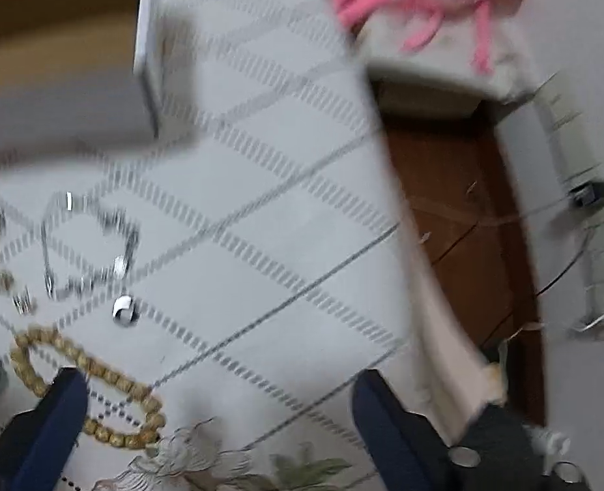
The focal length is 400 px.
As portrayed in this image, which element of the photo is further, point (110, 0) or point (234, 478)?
point (110, 0)

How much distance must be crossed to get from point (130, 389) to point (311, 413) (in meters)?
0.102

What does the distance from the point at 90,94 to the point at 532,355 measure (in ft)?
2.761

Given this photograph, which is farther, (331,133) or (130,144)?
(331,133)

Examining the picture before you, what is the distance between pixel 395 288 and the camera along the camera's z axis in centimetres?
23.8

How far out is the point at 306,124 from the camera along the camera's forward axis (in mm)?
252

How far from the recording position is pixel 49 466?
0.069 metres

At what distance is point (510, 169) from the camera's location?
74.0 cm

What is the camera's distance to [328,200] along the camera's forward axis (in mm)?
242

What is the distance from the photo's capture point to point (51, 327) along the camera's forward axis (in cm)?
19.2

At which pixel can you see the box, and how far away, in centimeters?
(40, 52), 22.7 centimeters

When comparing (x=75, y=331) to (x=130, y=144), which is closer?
(x=75, y=331)

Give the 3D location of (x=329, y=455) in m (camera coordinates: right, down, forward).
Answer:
(0.020, 0.118, 0.208)

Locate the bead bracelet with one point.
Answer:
[91,384]

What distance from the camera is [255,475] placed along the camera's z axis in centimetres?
19.7

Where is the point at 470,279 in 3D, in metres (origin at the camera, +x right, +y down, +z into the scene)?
(0.339, 0.062, 0.753)

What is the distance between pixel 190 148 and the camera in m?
0.234

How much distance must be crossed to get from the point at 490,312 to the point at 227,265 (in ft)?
2.271

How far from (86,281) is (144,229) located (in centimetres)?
4.5
